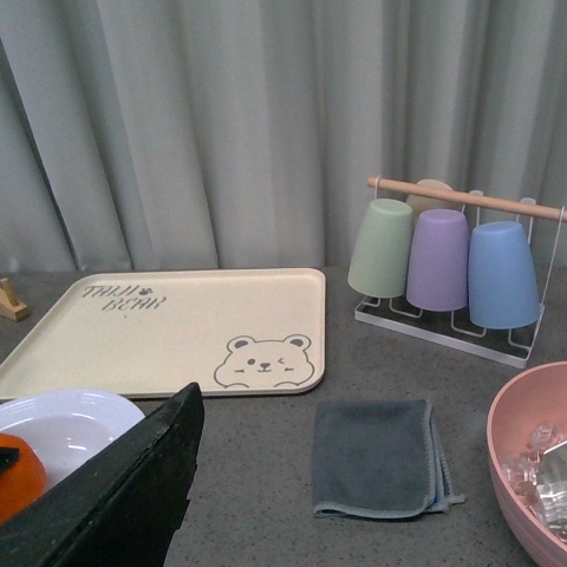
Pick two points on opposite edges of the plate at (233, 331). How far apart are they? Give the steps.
Physical size ~ 38.5 cm
Opposite edges: (25, 338), (323, 330)
Size in pixels = sqrt((323 - 25)**2 + (338 - 330)**2) = 298 px
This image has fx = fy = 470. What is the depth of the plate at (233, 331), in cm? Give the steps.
Distance = focal length * physical size / size in pixels = 470 * 38.5 / 298 = 60.7 cm
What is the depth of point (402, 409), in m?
0.48
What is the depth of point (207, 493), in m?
0.42
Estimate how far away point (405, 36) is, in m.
0.65
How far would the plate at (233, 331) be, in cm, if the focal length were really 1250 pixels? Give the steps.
Distance = focal length * physical size / size in pixels = 1250 * 38.5 / 298 = 161.5 cm
